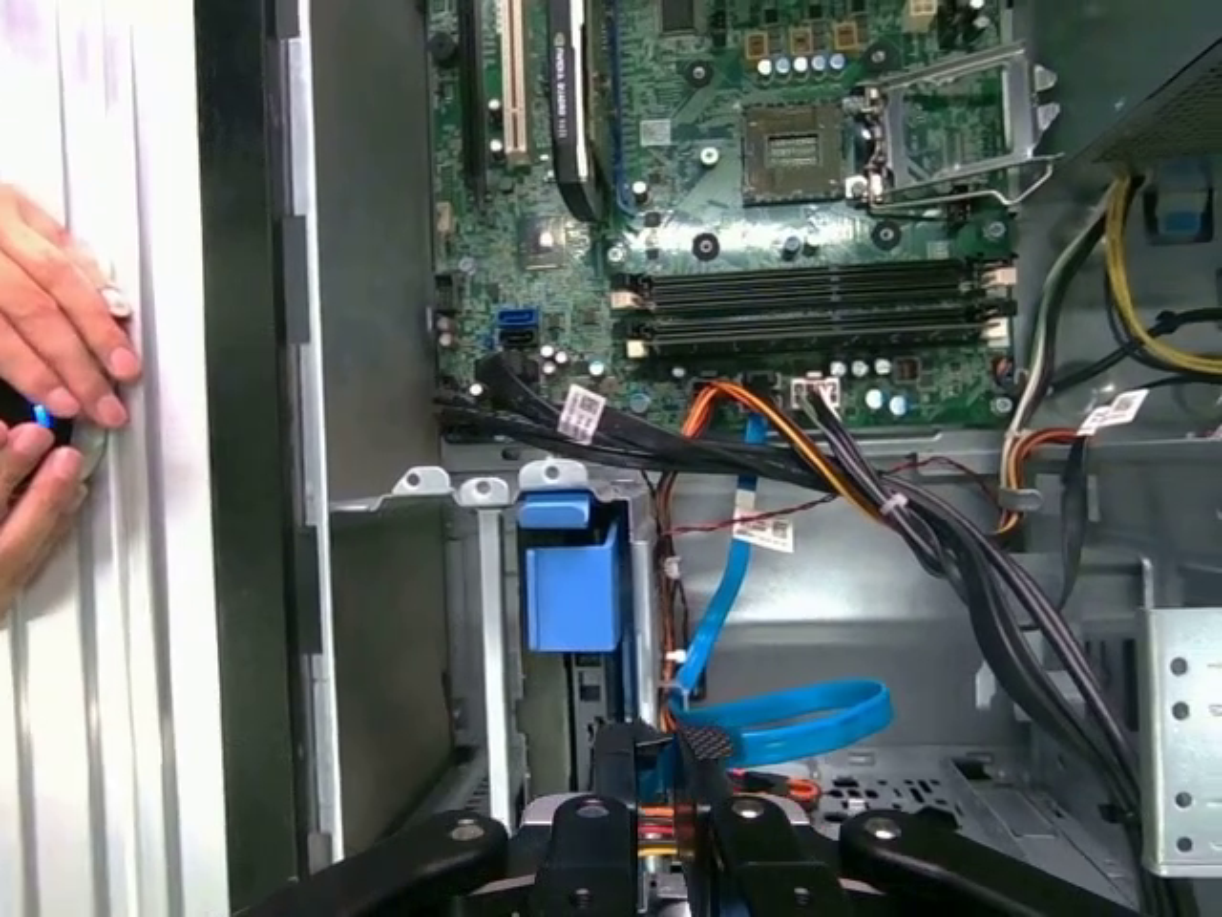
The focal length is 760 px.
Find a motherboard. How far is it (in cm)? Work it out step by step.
Pixel: (690, 191)
Edges: (436, 214), (1011, 214)
Size in the image = 1011 - 436 = 575 px
Real size ≈ 24.3 cm
Distance from the camera = focal length · real size / size in the image = 760 · 24.3 / 575 = 32.1 cm
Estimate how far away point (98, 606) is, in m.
0.379
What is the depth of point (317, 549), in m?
0.186
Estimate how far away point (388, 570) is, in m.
0.279
